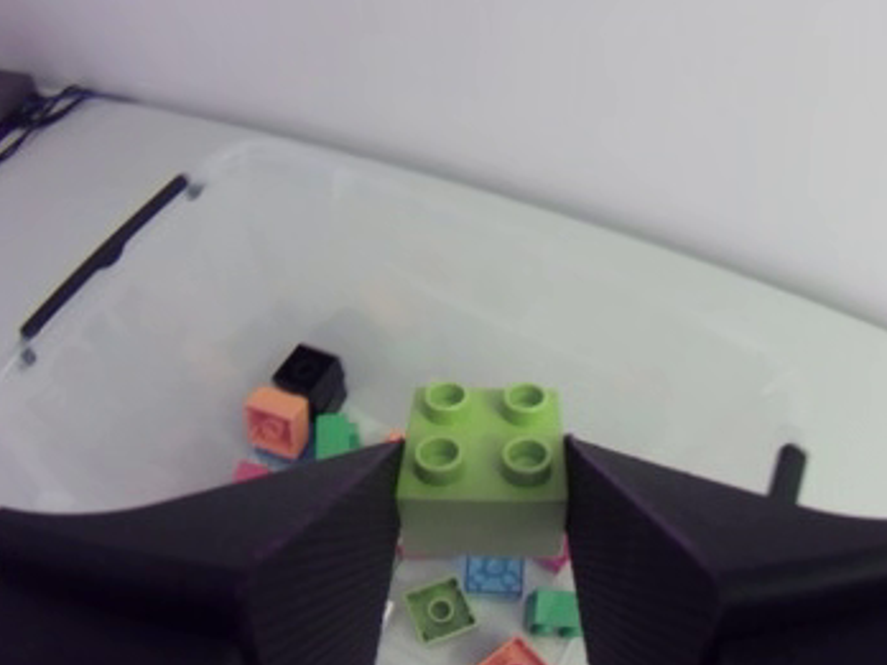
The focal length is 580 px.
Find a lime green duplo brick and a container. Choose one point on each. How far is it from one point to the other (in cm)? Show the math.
Lime green duplo brick: at (480, 439), depth ≈ 10.8 cm
Container: at (156, 256), depth ≈ 45.3 cm
Difference in the image plane ≈ 30.0 cm
Depth difference = 45.3 − 10.8 = 34.5 cm
Distance = √(difference in the image plane² + depth difference²) = √(30.0² + 34.5²) = 45.7 cm
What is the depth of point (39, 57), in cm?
62.5
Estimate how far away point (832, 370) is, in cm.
40.1
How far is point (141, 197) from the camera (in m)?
0.503
